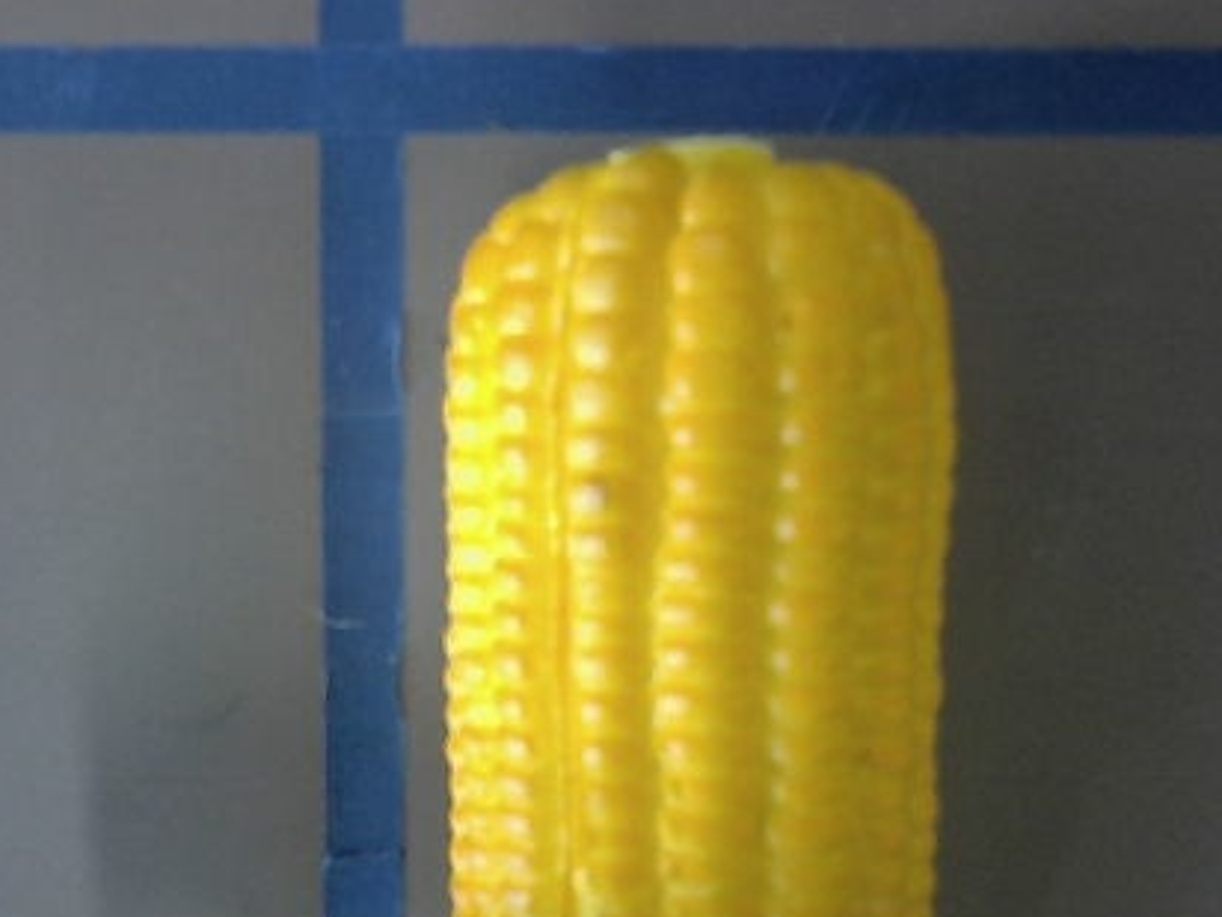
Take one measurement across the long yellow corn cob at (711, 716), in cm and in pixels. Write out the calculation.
Physical size ≈ 4.7 cm
Edges: (449, 716), (932, 716)
Apparent size = 932 - 449 = 483 px
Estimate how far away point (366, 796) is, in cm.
17.1
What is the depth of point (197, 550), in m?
0.167
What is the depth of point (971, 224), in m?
0.161
